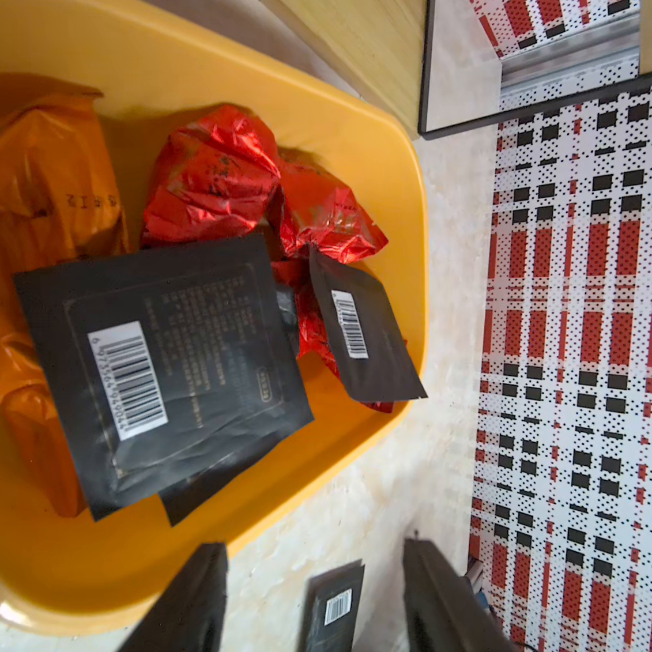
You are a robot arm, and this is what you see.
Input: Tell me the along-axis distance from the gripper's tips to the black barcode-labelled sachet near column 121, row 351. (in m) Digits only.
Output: 0.054
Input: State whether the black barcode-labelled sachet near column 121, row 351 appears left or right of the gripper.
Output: left
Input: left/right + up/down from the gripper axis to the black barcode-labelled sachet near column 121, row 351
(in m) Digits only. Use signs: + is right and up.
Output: (-0.065, 0.026)
